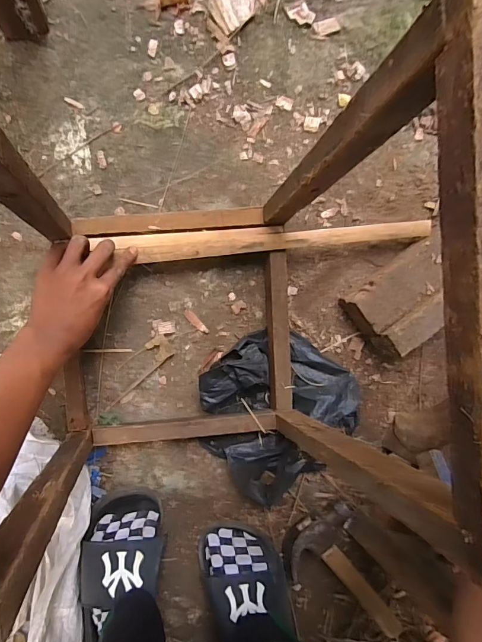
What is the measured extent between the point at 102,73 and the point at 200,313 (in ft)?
1.098

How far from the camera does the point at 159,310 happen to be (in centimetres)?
51.4

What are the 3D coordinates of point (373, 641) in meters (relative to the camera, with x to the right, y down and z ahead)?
(0.197, 0.503, 0.574)

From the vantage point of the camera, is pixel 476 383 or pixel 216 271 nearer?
pixel 476 383

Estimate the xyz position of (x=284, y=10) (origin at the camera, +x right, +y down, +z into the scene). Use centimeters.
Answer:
(4.2, -39.1, 56.6)

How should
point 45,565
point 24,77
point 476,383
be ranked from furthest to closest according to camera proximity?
1. point 24,77
2. point 45,565
3. point 476,383

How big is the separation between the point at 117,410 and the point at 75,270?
205 millimetres

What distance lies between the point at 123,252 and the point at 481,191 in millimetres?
372

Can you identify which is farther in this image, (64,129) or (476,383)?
(64,129)

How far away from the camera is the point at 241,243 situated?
49.8 centimetres

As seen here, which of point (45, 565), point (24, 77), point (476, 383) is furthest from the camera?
point (24, 77)

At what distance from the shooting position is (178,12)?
0.537 m

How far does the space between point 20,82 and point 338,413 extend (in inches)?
23.16

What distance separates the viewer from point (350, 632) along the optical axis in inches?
22.46

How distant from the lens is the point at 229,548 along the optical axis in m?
0.503

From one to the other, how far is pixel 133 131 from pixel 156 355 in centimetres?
29.4

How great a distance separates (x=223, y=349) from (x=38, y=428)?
0.280 m

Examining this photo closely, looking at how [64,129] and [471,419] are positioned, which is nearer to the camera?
[471,419]

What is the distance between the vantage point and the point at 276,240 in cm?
51.3

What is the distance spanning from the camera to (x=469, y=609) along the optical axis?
263 millimetres

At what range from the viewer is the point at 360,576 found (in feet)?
1.826

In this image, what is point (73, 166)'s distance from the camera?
49.7cm

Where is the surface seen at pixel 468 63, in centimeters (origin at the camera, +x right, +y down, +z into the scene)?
(8.3, -9.7, 18.2)
